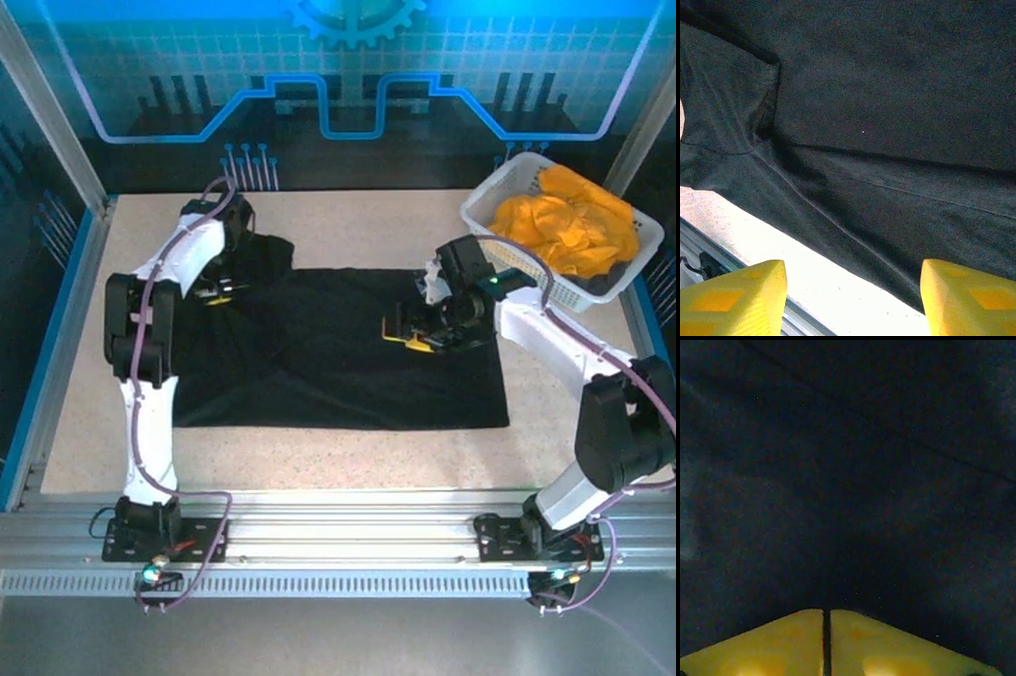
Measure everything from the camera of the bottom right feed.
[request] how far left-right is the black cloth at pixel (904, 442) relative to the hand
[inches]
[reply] Right: 0.8 in
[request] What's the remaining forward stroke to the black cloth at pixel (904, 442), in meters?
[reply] ~0.040 m
